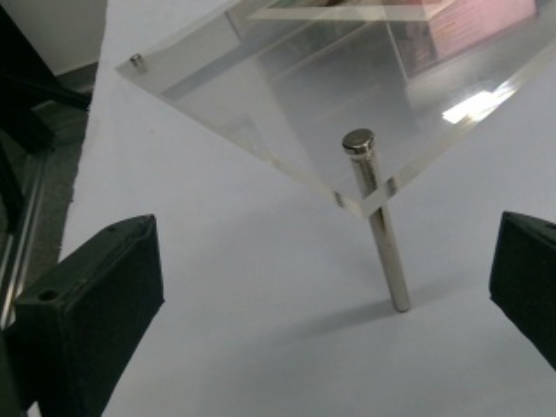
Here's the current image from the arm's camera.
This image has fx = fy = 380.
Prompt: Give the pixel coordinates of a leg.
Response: (379,228)

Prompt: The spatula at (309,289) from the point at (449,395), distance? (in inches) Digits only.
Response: not visible

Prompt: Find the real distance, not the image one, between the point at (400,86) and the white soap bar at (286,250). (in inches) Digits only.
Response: not in the image

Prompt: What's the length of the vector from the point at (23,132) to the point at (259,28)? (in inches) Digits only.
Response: 58.5

